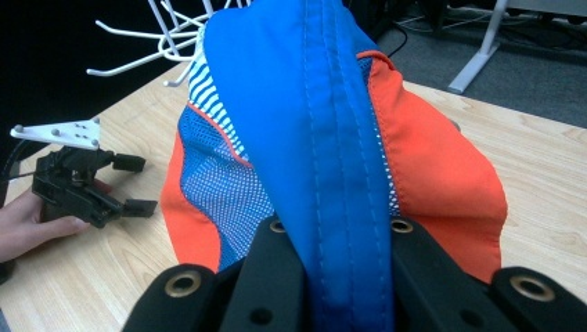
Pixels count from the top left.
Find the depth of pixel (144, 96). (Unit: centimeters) 60.1 centimeters.
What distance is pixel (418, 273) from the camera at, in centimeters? 6.2 centimeters.
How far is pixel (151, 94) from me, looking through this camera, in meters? 0.600 meters.
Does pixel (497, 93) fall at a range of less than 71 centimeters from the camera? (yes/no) No.
